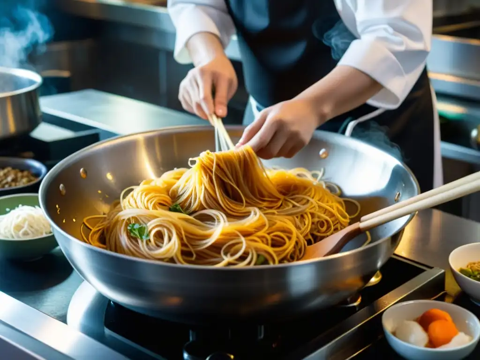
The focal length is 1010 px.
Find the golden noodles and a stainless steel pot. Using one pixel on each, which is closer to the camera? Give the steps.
Golden noodles: at (221, 214), depth ≈ 154.2 cm
Stainless steel pot: at (210, 281), depth ≈ 123.6 cm
Comparison: 123.6 < 154.2
Closer: stainless steel pot
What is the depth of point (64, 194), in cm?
155.8
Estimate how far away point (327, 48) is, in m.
1.976
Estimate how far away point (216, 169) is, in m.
1.610
